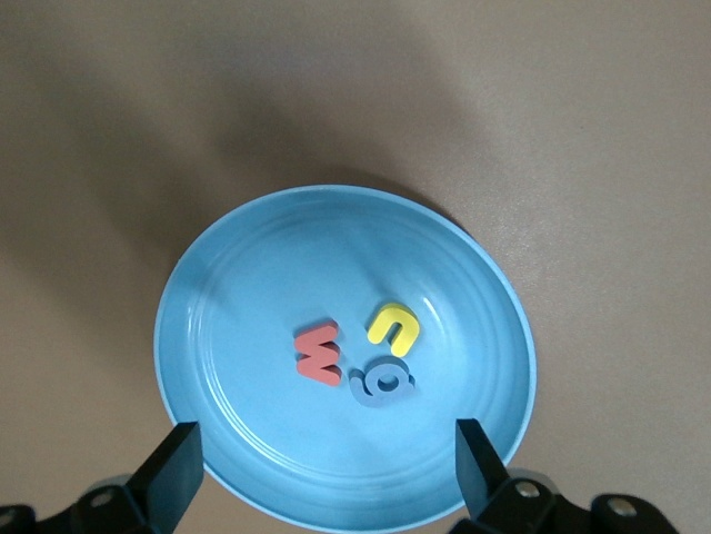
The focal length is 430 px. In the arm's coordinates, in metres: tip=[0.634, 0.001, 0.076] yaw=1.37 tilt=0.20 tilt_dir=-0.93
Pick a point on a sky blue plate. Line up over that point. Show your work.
Sky blue plate: pixel (300, 258)
Spot straight below the gripper: (354, 343)
Gap right in the picture ≈ -0.028 m
Gap up in the picture ≈ 0.047 m
Picture right, in the arm's axes = (cos(yaw), sin(yaw)) = (cos(1.37), sin(1.37)) = (0.199, 0.980)
Picture up, in the arm's axes = (-sin(yaw), cos(yaw)) = (-0.980, 0.199)
Move = gap right × picture right + gap up × picture up = -0.028 × (0.199, 0.980) + 0.047 × (-0.980, 0.199) = (-0.052, -0.018) m
New position = tip + move = (0.634, 0.001) + (-0.052, -0.018) = (0.582, -0.017) m
Distance to move = √((-0.052)² + (-0.018)²) = 0.055 m
Lined up before moving (within 0.02 m)? 0.055 ≥ 0.02, so no
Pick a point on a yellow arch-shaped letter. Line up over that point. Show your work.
Yellow arch-shaped letter: pixel (393, 314)
Spot straight below the gripper: (354, 343)
Gap right in the picture ≈ 0.021 m
Gap up in the picture ≈ 0.019 m
Picture right, in the arm's axes = (cos(yaw), sin(yaw)) = (cos(1.37), sin(1.37)) = (0.199, 0.980)
Picture up, in the arm's axes = (-sin(yaw), cos(yaw)) = (-0.980, 0.199)
Move = gap right × picture right + gap up × picture up = 0.021 × (0.199, 0.980) + 0.019 × (-0.980, 0.199) = (-0.014, 0.024) m
New position = tip + move = (0.634, 0.001) + (-0.014, 0.024) = (0.620, 0.025) m
Distance to move = √((-0.014)² + 0.024²) = 0.028 m
Lined up before moving (within 0.02 m)? 0.028 ≥ 0.02, so no
